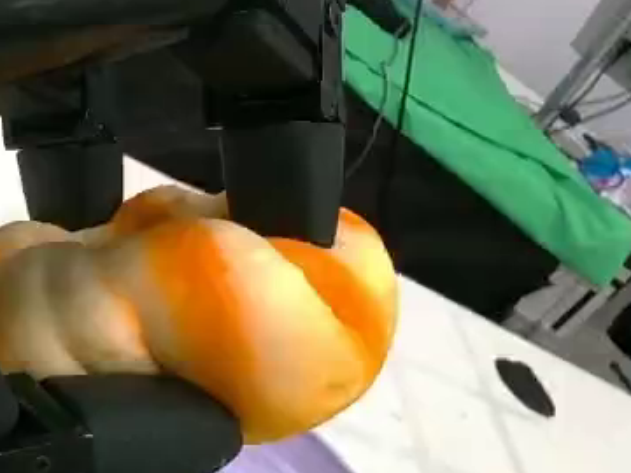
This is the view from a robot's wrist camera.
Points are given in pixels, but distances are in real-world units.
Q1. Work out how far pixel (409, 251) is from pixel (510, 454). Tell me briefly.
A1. Roughly 0.340 meters.

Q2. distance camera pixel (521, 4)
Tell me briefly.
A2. It's about 1.984 meters away.

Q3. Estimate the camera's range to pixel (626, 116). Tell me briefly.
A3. About 1.902 meters from the camera.

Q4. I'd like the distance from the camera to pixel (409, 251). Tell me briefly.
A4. Estimated at 0.797 meters.

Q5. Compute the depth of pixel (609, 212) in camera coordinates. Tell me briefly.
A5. Roughly 0.823 meters.

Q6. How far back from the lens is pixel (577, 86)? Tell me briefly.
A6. Close to 1.338 meters.

